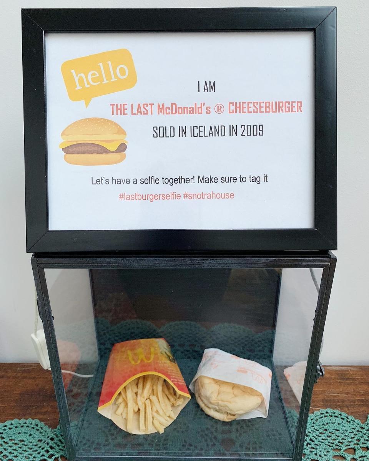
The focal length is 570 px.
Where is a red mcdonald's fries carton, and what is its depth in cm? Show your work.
Pixel: (142, 387)
Opposite edges: (141, 433), (144, 339)
Size in pixels = √((144 - 141)² + (433 - 339)²) = 94 px
True size ≈ 11.3 cm
Distance = focal length · true size / size in pixels = 570 · 11.3 / 94 = 68.5 cm
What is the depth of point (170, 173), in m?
0.570
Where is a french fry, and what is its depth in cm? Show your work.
Pixel: (129, 408)
Opposite edges: (128, 382), (130, 433)
Size in pixels = √((130 - 128)² + (433 - 382)²) = 51 px
True size ≈ 6.0 cm
Distance = focal length · true size / size in pixels = 570 · 6.0 / 51 = 67.1 cm
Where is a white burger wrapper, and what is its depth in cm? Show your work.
Pixel: (236, 375)
Opposite edges: (202, 354), (270, 397)
Size in pixels = √((270 - 202)² + (397 - 354)²) = 80 px
True size ≈ 9.5 cm
Distance = focal length · true size / size in pixels = 570 · 9.5 / 80 = 67.7 cm
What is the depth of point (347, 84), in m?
0.760
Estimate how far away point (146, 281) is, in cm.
67.6
